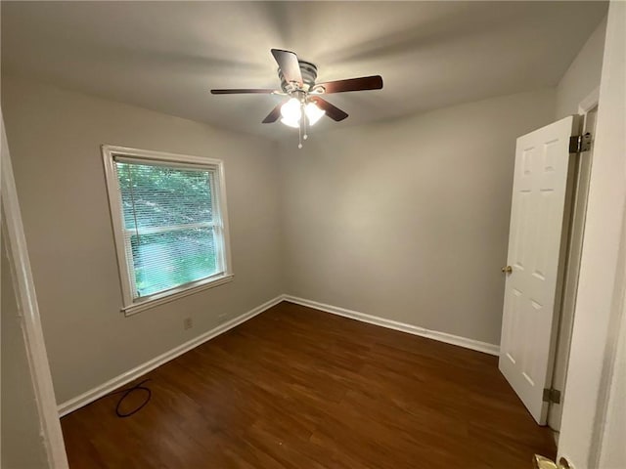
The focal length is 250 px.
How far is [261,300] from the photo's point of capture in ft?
11.6

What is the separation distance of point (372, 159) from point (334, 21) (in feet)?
5.72

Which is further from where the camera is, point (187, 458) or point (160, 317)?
point (160, 317)

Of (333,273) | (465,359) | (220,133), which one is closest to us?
(465,359)

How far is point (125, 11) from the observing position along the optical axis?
1141 mm

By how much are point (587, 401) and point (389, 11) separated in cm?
156

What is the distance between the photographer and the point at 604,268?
0.47 m

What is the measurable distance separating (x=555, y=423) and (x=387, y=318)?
61.9 inches

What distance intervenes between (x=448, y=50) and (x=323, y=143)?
182cm

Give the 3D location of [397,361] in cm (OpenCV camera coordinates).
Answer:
(81, 121, 241)

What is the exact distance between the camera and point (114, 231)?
2105mm

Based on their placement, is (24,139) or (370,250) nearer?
(24,139)

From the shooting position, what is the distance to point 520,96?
6.88 feet

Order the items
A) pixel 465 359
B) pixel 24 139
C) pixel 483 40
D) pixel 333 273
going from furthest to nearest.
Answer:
pixel 333 273
pixel 465 359
pixel 24 139
pixel 483 40

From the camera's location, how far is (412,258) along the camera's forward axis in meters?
2.79

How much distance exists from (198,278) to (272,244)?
3.74ft

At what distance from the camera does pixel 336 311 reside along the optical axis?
135 inches

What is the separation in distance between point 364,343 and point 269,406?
1.20 meters

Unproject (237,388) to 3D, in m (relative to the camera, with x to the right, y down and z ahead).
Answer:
(-0.63, 1.28, 2.11)

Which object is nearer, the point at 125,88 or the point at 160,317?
the point at 125,88

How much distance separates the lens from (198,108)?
2305 mm

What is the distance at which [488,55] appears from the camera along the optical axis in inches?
61.5

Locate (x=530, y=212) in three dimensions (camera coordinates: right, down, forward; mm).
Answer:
(1517, -153, 1764)
